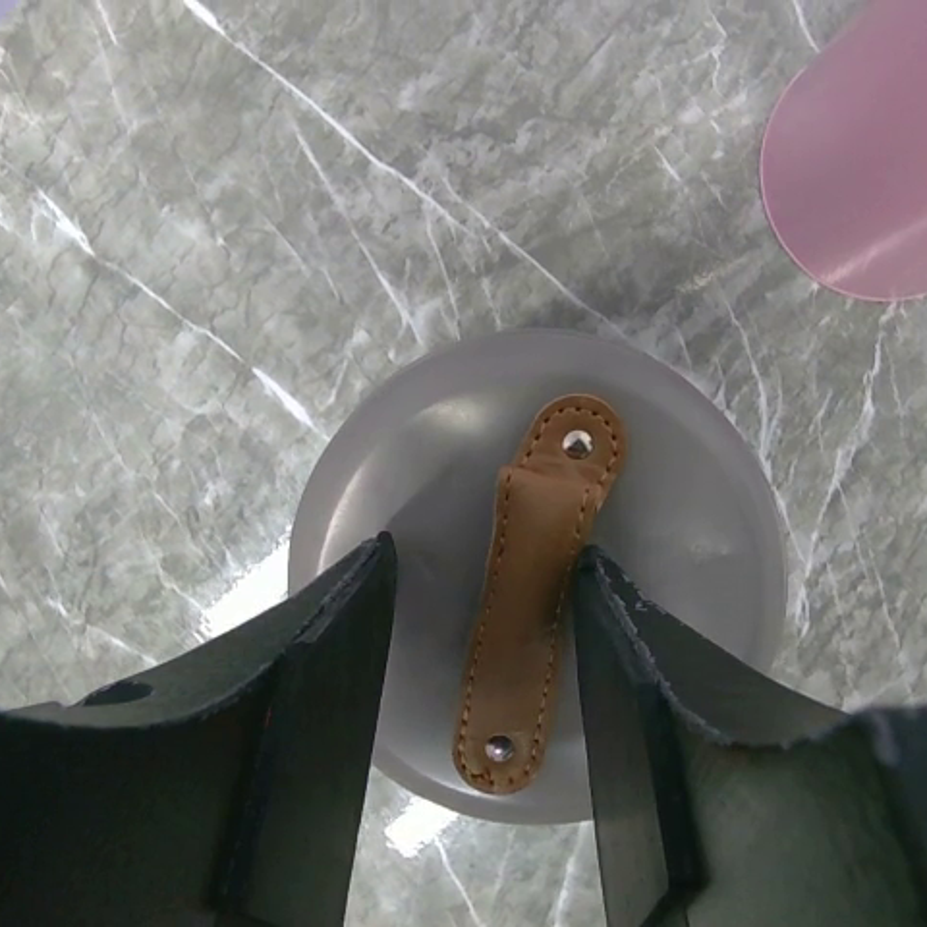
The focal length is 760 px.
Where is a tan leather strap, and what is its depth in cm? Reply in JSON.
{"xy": [557, 483], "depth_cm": 13.6}
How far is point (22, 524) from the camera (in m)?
0.31
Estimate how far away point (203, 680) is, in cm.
8.0
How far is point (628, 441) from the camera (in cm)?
14.5
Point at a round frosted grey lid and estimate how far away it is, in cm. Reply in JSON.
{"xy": [410, 464], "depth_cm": 14.6}
